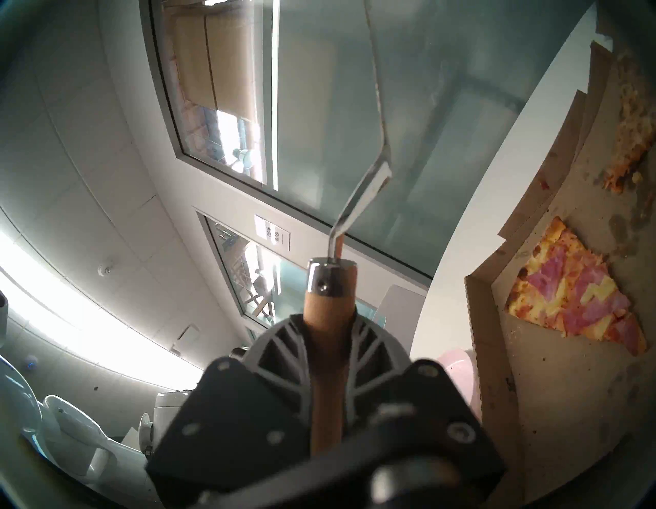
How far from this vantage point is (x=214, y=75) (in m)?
1.195

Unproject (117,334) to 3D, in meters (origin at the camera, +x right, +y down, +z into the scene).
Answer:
(-2.434, 1.018, 2.560)

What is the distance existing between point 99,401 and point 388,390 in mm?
4235

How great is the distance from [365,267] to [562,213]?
1.254 m

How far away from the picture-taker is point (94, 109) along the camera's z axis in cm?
141.9

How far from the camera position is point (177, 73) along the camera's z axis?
50.74 inches

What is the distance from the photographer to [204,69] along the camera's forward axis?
3.915 ft

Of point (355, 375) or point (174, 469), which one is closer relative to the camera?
point (174, 469)

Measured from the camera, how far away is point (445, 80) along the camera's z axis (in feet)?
2.353

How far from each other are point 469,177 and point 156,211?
2.741 m

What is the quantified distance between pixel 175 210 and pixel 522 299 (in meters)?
2.792

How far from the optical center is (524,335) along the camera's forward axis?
249 mm

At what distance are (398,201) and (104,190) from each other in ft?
7.561

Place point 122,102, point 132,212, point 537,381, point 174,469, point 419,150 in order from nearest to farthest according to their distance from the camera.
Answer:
1. point 174,469
2. point 537,381
3. point 419,150
4. point 122,102
5. point 132,212

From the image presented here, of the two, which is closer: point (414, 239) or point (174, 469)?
point (174, 469)

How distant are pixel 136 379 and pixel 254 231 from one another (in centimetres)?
306.6

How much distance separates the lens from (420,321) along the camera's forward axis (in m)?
0.669

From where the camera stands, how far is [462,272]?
553 mm

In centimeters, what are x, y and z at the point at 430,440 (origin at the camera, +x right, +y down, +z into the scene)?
(2.2, 4.0, 4.6)

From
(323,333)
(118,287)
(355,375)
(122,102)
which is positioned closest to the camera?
(355,375)

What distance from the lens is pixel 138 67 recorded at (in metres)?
1.216

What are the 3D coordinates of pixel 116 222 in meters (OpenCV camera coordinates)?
(-1.909, -0.242, 2.055)

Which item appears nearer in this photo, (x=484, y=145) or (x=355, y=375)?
(x=355, y=375)
